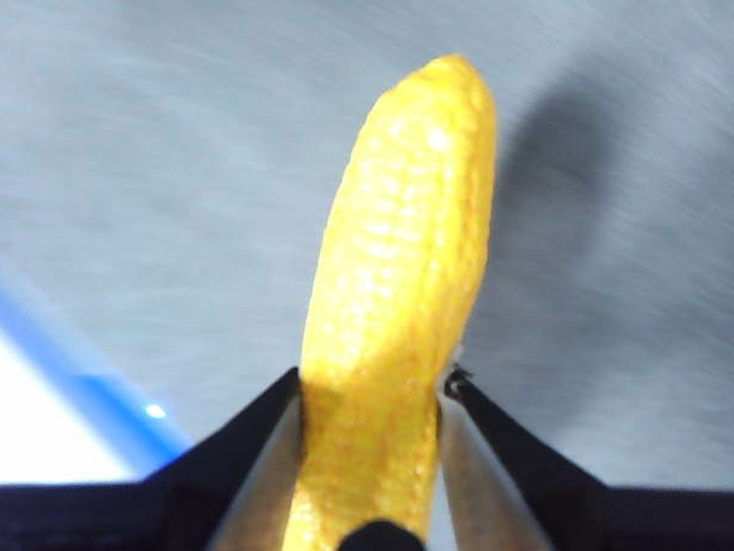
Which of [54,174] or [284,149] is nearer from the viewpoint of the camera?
[284,149]

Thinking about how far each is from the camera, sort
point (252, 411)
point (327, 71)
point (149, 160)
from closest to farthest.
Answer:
point (252, 411) → point (327, 71) → point (149, 160)

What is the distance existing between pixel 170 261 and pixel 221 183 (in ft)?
0.130

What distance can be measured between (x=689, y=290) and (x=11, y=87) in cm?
29.0

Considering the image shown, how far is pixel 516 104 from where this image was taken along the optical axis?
0.186 meters

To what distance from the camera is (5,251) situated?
0.831 ft

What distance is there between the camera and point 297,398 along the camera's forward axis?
11.2 cm

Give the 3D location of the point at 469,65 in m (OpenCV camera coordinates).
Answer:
(0.022, -0.046, 0.119)

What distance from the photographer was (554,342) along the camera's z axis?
183 millimetres

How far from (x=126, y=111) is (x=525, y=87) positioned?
0.162 m

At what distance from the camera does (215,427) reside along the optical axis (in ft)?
0.731

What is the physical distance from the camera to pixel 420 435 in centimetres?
11.3

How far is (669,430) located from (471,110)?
12.8 centimetres

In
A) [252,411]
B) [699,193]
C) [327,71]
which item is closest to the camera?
[252,411]

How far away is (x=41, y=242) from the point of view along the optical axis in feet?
0.810

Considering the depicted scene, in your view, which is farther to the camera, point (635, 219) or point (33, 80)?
point (33, 80)

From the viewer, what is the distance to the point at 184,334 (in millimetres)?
226

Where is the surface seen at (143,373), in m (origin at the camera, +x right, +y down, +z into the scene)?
(-0.095, 0.042, 0.233)

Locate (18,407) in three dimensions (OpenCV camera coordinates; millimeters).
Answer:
(-163, 62, 257)

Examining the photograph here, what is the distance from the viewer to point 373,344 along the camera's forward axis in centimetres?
10.8

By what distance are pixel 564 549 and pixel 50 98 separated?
26.6 cm

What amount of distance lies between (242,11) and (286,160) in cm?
6.1

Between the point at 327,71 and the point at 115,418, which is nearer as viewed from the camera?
the point at 327,71
